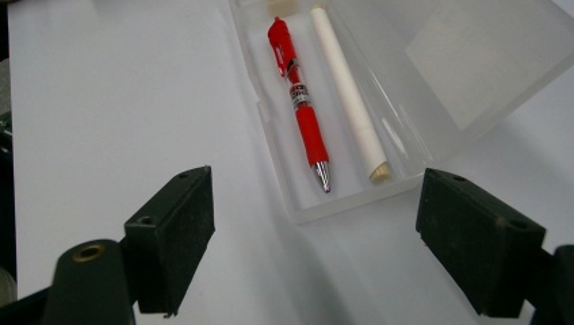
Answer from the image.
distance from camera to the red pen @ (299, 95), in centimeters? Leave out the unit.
18.2
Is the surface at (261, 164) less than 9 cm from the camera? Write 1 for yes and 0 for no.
0
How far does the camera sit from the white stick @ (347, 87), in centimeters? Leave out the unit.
17.9
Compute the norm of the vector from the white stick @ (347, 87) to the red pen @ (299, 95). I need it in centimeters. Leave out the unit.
2.9
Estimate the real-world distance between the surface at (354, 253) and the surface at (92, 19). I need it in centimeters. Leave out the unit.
31.2
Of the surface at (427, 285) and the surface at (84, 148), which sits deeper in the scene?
surface at (84, 148)
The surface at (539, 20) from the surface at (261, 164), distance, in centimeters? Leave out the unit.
13.5
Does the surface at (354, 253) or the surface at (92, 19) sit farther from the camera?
surface at (92, 19)
